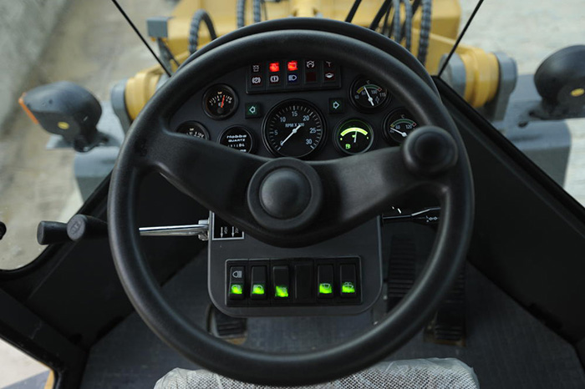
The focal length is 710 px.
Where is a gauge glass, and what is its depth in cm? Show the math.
Position in the image: (293, 128)
Endpoints: (264, 138), (323, 119)
Span in the image = √((323 - 264)² + (138 - 119)²) = 62 px
True span ≈ 8.3 cm
Depth = focal length · true span / span in the image = 710 · 8.3 / 62 = 95.0 cm
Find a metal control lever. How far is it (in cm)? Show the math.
Position in the image: (100, 229)
Endpoints: (37, 231), (207, 229)
Span in the image = √((207 - 37)² + (231 - 229)²) = 170 px
True span ≈ 22.5 cm
Depth = focal length · true span / span in the image = 710 · 22.5 / 170 = 94.0 cm
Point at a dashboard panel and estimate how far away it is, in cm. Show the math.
Position in the image: (305, 133)
Endpoints: (295, 58), (295, 314)
Span in the image = 314 - 58 = 256 px
True span ≈ 34.3 cm
Depth = focal length · true span / span in the image = 710 · 34.3 / 256 = 95.1 cm
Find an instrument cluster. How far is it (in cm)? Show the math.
Position in the image: (297, 110)
Endpoints: (181, 108), (415, 118)
Span in the image = √((415 - 181)² + (118 - 108)²) = 234 px
True span ≈ 31.6 cm
Depth = focal length · true span / span in the image = 710 · 31.6 / 234 = 95.9 cm
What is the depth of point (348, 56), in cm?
85.6
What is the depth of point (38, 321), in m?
1.271
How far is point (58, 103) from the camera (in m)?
1.258
